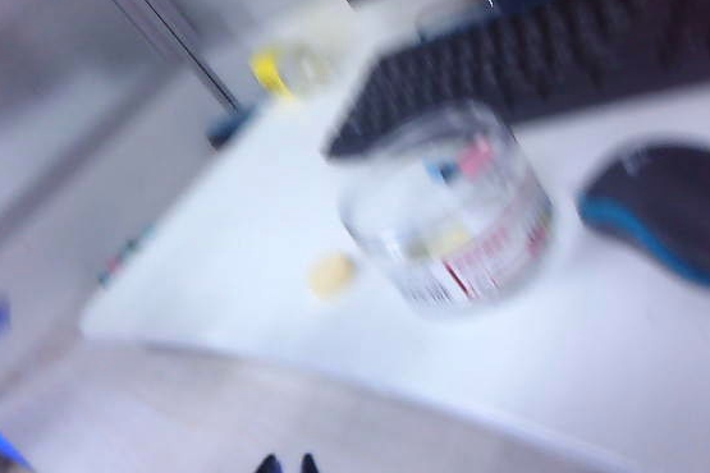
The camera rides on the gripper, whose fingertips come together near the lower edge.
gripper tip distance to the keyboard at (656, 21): 357 millimeters.
